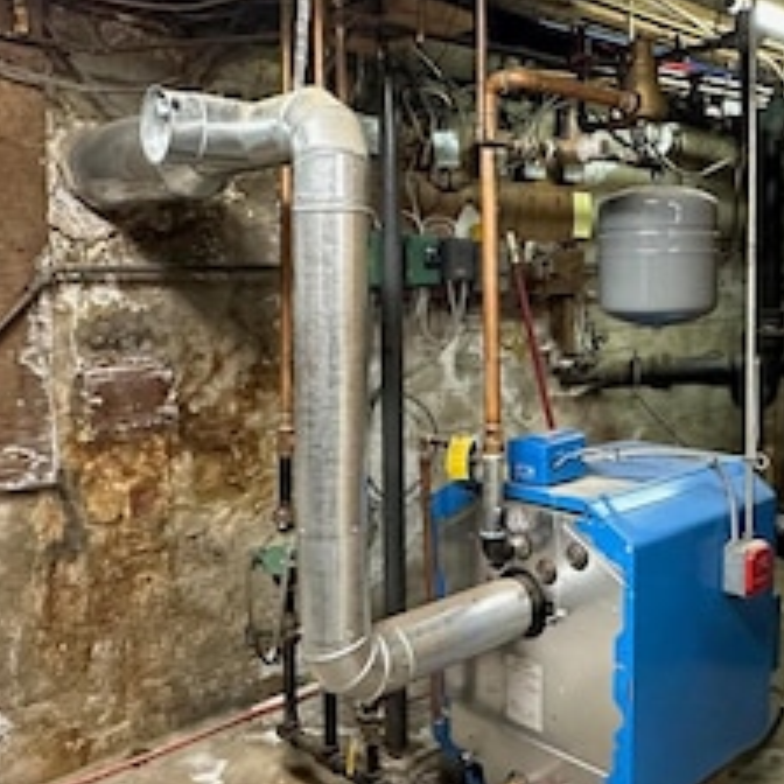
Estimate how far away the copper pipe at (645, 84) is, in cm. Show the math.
Endpoints: (636, 38), (655, 121)
Physical span ≈ 28.5 cm
Apparent span = √((655 − 636)² + (121 − 38)²) = 85 px
Focal length ≈ 890 px
Depth = focal length × physical span ÷ apparent span = 890 × 28.5 ÷ 85 = 298.4 cm
